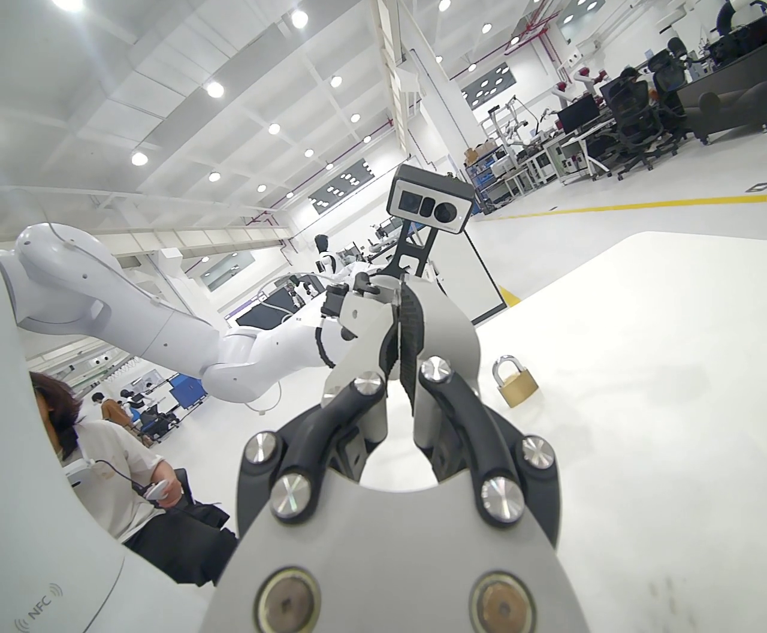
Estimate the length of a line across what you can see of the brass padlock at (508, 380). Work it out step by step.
Physical span: about 4.3 cm
Endpoints: (498, 387), (527, 369)
Span in pixels = sqrt((527 - 498)^2 + (387 - 369)^2) = 34 px
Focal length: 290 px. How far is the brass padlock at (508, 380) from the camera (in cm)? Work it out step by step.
Depth = focal length * physical span / span in pixels = 290 * 4.3 / 34 = 36.7 cm
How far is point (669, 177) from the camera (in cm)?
272.4
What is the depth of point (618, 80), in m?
3.335
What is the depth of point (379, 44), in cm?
465.5
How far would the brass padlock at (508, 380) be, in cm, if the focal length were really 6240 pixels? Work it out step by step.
Depth = focal length * physical span / span in pixels = 6240 * 4.3 / 34 = 789.2 cm
